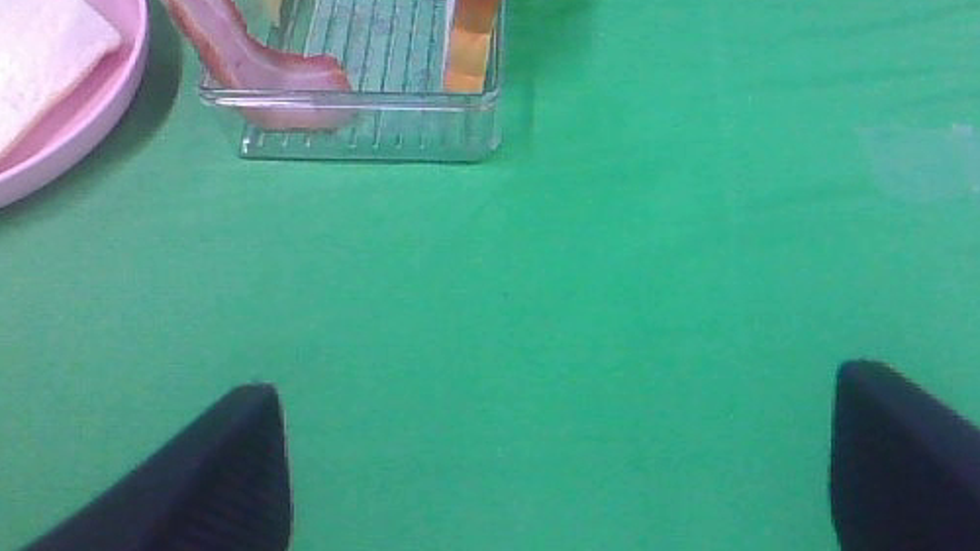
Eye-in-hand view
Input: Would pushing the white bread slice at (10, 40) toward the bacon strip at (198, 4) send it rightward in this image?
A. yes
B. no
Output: A.
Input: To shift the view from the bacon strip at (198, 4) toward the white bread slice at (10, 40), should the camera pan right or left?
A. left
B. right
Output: A.
